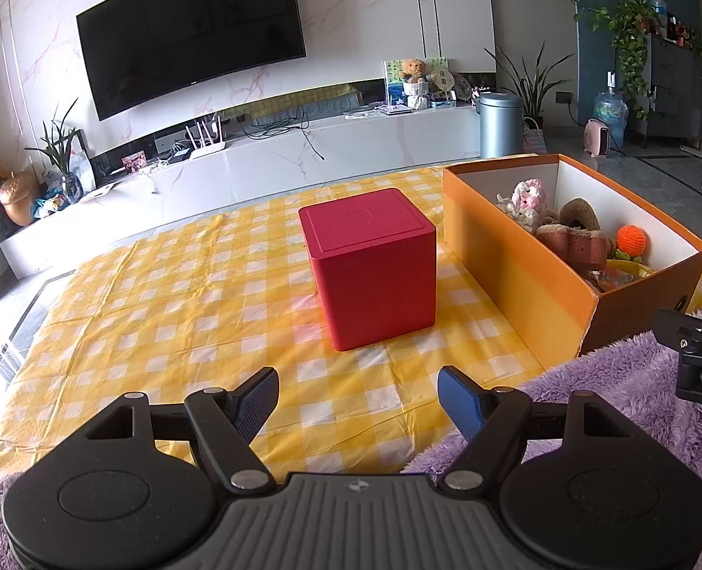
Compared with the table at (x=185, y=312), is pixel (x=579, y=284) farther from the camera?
no

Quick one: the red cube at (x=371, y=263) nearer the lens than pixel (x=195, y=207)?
yes

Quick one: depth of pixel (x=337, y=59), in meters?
1.736 meters

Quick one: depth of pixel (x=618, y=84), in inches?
75.4 inches

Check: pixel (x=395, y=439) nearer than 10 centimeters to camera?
no

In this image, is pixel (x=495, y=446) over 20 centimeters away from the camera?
no

